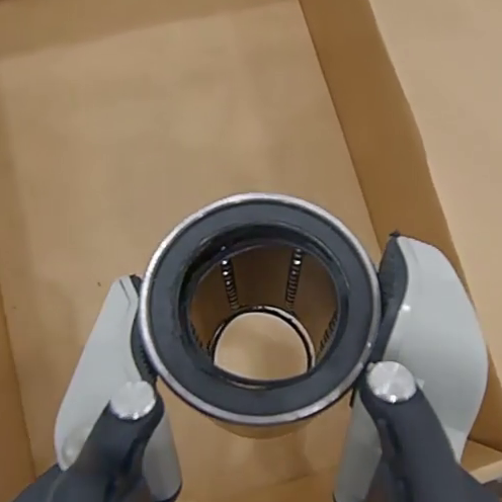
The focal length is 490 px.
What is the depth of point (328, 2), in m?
0.258
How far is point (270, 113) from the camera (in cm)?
27.8
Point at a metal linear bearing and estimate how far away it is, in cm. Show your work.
Location: (256, 390)
Edge pixels: (251, 426), (268, 195)
Size in pixels = √((268 - 251)² + (426 - 195)²) = 232 px
True size ≈ 5.2 cm
Distance from the camera = focal length · true size / size in pixels = 490 · 5.2 / 232 = 11.0 cm
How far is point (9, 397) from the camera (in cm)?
23.1
